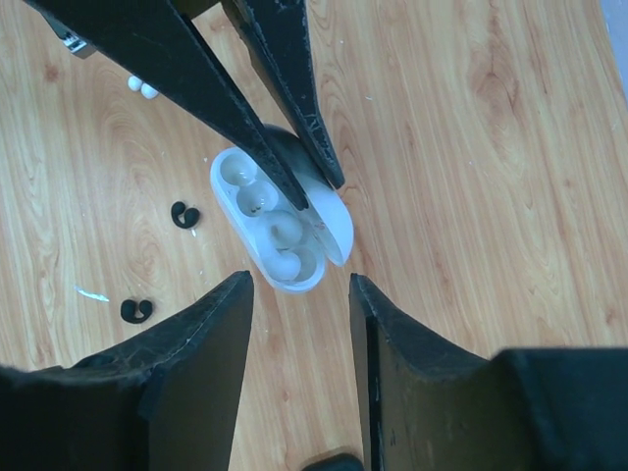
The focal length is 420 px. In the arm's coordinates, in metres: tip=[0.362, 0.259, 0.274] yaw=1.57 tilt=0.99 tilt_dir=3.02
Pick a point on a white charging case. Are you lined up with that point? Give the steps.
White charging case: pixel (293, 237)
Going straight down, the gripper lands at: (294, 283)
Gap right in the picture ≈ 0.000 m
Gap up in the picture ≈ 0.018 m
Picture right, in the arm's axes = (cos(yaw), sin(yaw)) = (cos(1.57), sin(1.57)) = (0.001, 1.000)
Picture up, in the arm's axes = (-sin(yaw), cos(yaw)) = (-1.000, 0.001)
Move = gap right × picture right + gap up × picture up = 0.000 × (0.001, 1.000) + 0.018 × (-1.000, 0.001) = (-0.018, 0.000) m
Goal = tip + move = (0.362, 0.259) + (-0.018, 0.000) = (0.344, 0.259) m
Length of the move = √((-0.018)² + 0.000²) = 0.018 m
Lined up (within 0.02 m)? 0.018 < 0.02, so yes
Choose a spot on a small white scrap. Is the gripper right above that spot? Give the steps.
Small white scrap: pixel (85, 293)
Going straight down, the gripper lands at: (294, 283)
Gap right in the picture ≈ -0.161 m
Gap up in the picture ≈ -0.012 m
Picture right, in the arm's axes = (cos(yaw), sin(yaw)) = (cos(1.57), sin(1.57)) = (0.001, 1.000)
Picture up, in the arm's axes = (-sin(yaw), cos(yaw)) = (-1.000, 0.001)
Move = gap right × picture right + gap up × picture up = -0.161 × (0.001, 1.000) + (-0.012) × (-1.000, 0.001) = (0.012, -0.161) m
Goal = tip + move = (0.362, 0.259) + (0.012, -0.161) = (0.374, 0.098) m
Length of the move = √(0.012² + (-0.161)²) = 0.161 m
Lined up (within 0.02 m)? 0.161 ≥ 0.02, so no
